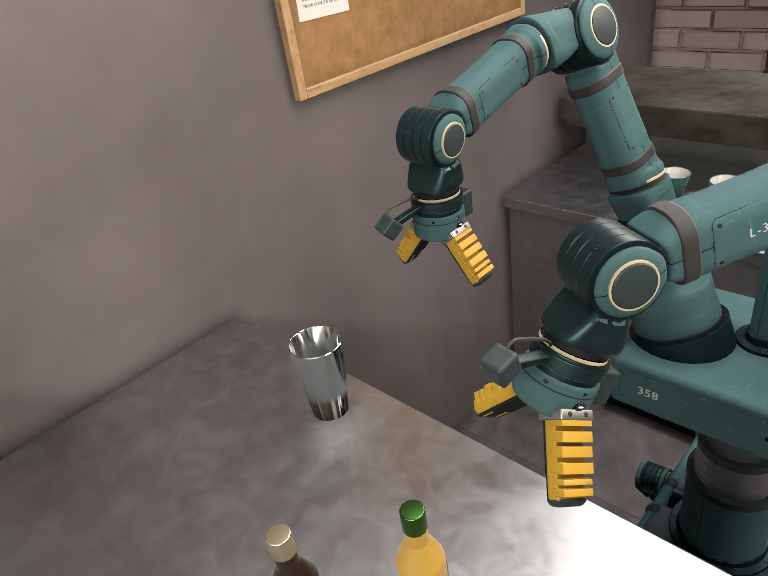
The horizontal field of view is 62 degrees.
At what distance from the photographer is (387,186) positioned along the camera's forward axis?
5.643 ft

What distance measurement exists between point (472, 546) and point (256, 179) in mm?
896

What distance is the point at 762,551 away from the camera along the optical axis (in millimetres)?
1242

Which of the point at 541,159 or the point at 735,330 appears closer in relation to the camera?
the point at 735,330

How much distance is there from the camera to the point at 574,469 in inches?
20.84

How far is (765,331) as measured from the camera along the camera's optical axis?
3.395 ft

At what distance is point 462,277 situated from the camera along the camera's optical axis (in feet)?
6.920

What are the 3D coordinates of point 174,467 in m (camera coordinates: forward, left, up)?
(1.075, 0.355, -0.304)

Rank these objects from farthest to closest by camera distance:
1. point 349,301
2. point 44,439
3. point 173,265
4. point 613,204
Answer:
point 349,301
point 173,265
point 44,439
point 613,204

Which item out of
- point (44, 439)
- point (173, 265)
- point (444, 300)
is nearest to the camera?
point (44, 439)

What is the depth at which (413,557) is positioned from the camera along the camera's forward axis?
2.297ft

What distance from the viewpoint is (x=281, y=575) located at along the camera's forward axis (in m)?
0.696

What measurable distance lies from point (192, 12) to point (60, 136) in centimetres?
34.1

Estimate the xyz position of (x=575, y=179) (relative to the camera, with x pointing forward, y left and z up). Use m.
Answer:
(2.174, -0.657, 0.372)

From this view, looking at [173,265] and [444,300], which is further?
[444,300]

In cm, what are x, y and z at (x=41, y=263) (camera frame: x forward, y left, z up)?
(112.1, 60.6, 4.3)

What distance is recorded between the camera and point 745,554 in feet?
4.007

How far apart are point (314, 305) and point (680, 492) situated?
0.965 meters

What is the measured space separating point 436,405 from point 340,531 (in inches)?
51.91

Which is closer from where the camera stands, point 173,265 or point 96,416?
point 96,416

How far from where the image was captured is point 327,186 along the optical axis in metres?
1.562

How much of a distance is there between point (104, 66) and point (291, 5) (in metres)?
0.420

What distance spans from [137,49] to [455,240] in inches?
28.40
